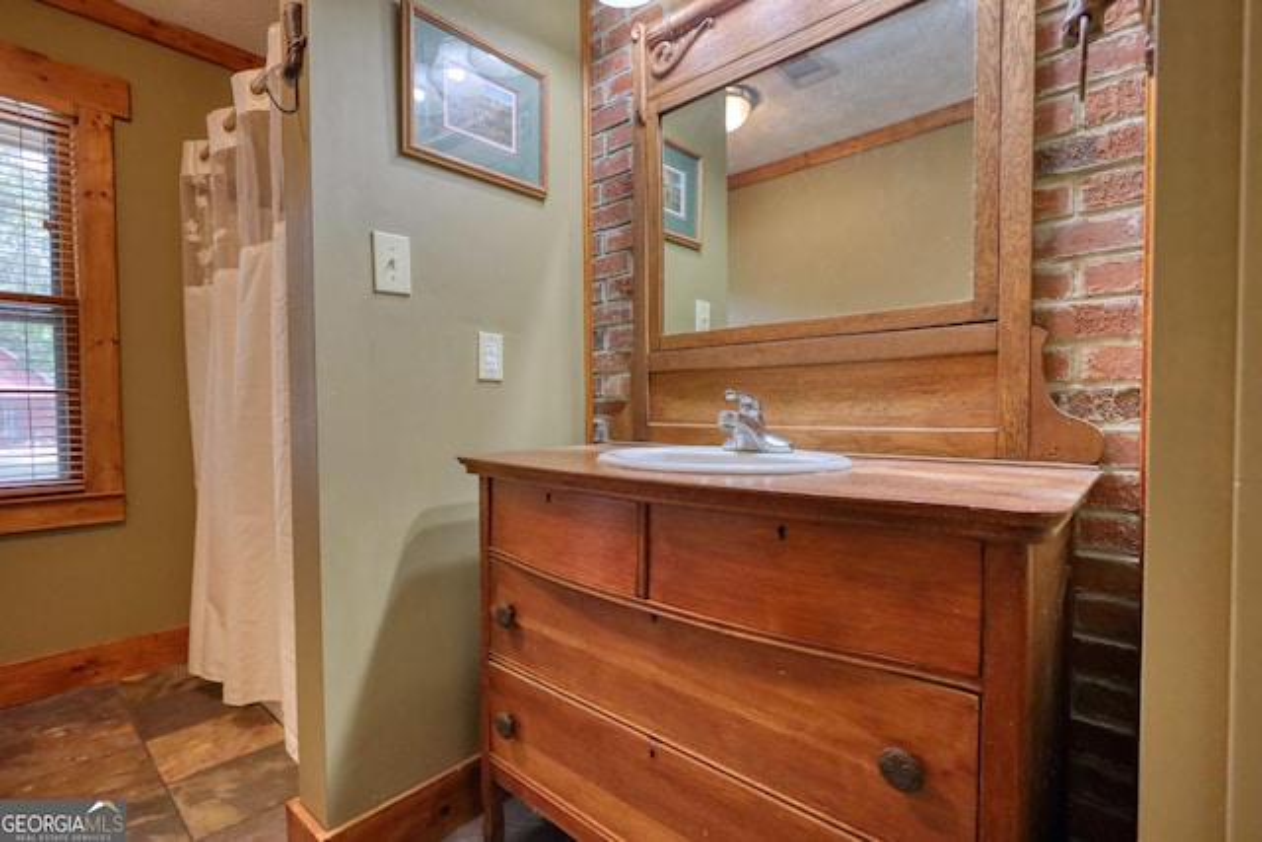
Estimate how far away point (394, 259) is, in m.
1.253
